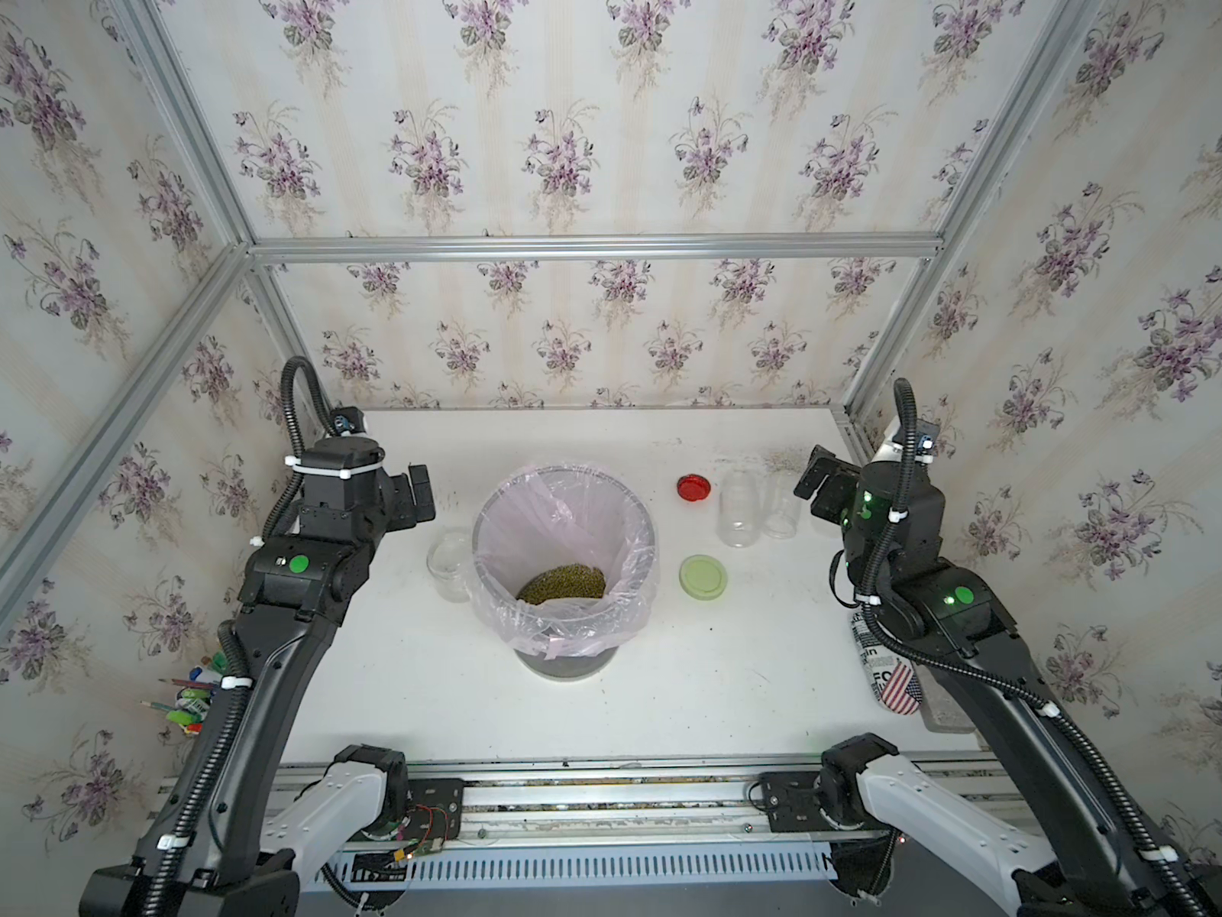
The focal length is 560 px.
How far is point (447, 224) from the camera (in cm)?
96.4
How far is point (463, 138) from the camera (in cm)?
86.5
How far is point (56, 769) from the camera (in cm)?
62.0
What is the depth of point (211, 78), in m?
0.788
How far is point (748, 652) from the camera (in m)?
0.888
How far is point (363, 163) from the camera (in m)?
0.887
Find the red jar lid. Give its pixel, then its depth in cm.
(690, 488), 109.4 cm
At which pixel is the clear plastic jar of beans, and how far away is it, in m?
(741, 487), 1.075 m
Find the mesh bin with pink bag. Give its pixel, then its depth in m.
(563, 565), 0.954 m
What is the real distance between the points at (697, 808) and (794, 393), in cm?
87.5
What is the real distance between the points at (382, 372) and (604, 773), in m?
0.877
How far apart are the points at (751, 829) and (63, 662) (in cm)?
85.3
